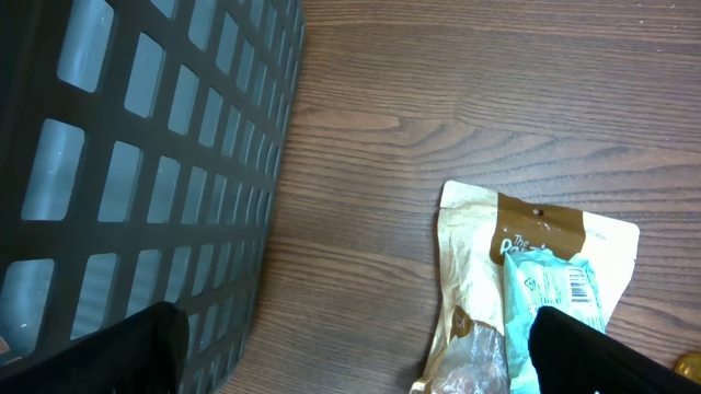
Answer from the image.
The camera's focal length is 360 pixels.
Which direction, right or left, do you sweep the teal packet at <549, 280> to get it farther from the gripper, as the camera sees it?
A: right
B: left
Answer:
A
If the gripper moved sideways into the teal packet at <549, 280>, which side of the gripper, left or right, would lead into the contact, as the camera sees it?
A: right
B: left
Answer:
A
After flipping this image so left swaps with right, is the tan snack bag at <493, 224> on the right or left?
A: left
B: right
Answer:
A
